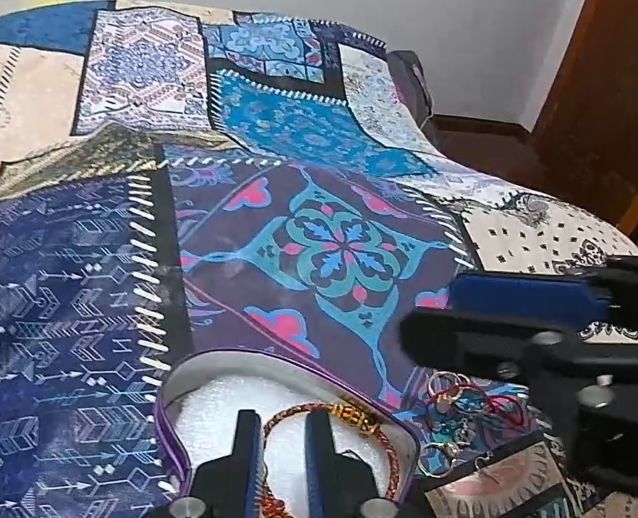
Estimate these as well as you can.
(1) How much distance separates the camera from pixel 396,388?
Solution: Roughly 22.1 centimeters.
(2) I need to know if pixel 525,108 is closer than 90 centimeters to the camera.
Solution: no
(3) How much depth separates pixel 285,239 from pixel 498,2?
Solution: I'd say 132.1 centimeters.
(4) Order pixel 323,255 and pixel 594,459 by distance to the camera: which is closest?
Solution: The nearer one is pixel 594,459.
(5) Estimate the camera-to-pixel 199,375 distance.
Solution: That's 16.3 centimeters.
